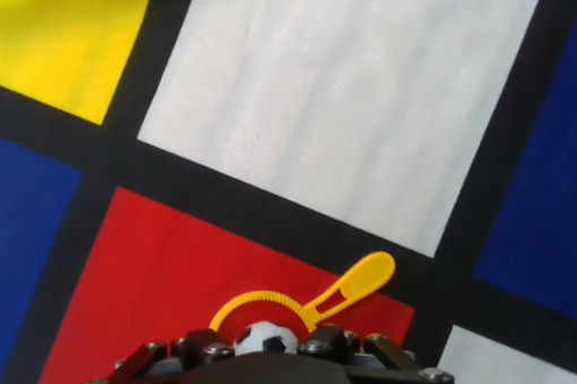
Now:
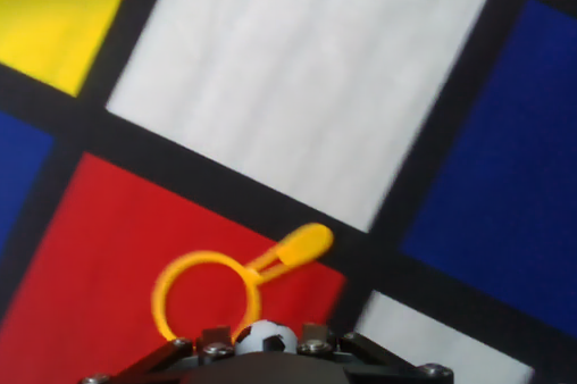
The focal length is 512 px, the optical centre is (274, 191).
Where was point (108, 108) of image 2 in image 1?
[140, 137]
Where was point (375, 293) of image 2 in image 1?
[454, 328]
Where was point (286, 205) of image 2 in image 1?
[343, 232]
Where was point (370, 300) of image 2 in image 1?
[450, 336]
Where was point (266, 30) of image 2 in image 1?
[308, 40]
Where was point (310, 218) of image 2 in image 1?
[373, 247]
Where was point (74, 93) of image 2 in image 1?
[100, 122]
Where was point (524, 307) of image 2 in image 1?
out of view
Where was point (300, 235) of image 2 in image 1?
[361, 265]
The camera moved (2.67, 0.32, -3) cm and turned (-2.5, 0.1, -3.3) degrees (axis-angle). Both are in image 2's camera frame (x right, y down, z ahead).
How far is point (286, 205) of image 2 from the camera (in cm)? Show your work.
In image 1: (343, 232)
Lens distortion: small
Without the rotation = (343, 232) rotated by (2.5, -0.1, 3.3) degrees = (340, 213)
Shift in x = 340 - 286 = 54 px
Pixels from centre = 340 - 274 = 66 px
Depth = (focal length * move right - pixels from centre * move ahead) / shift = (512 * 2.67 - 66 * (-3)) / 54 = (1367.04 - (-198)) / 54 = 1565.04 / 54 = 29.0 cm
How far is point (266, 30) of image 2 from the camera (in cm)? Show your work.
In image 1: (308, 40)
Lens distortion: small
Without the rotation = (308, 40) rotated by (2.5, -0.1, 3.3) degrees = (317, 18)
Shift in x = 317 - 266 = 51 px
Pixels from centre = 317 - 274 = 43 px
Depth = (focal length * move right - pixels from centre * move ahead) / shift = (512 * 2.67 - 43 * (-3)) / 51 = (1367.04 - (-129)) / 51 = 1496.04 / 51 = 29.3 cm
